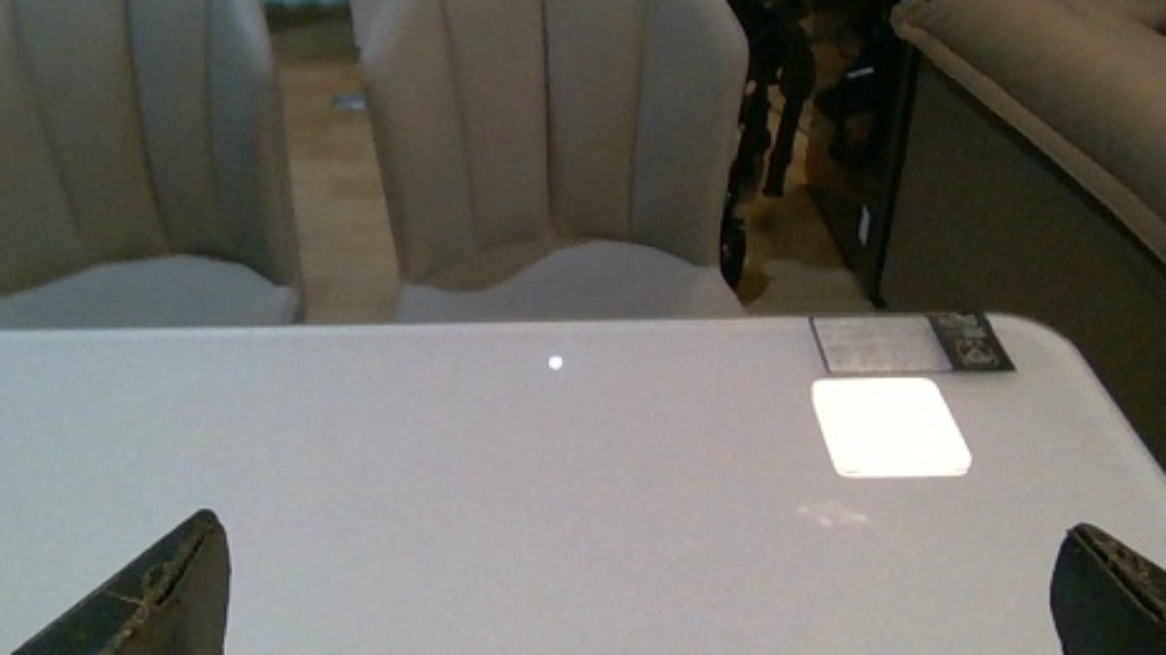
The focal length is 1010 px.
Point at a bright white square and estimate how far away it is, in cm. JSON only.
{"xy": [885, 424], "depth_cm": 69.0}
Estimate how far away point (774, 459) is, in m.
0.66
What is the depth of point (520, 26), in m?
1.11
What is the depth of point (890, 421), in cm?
69.3
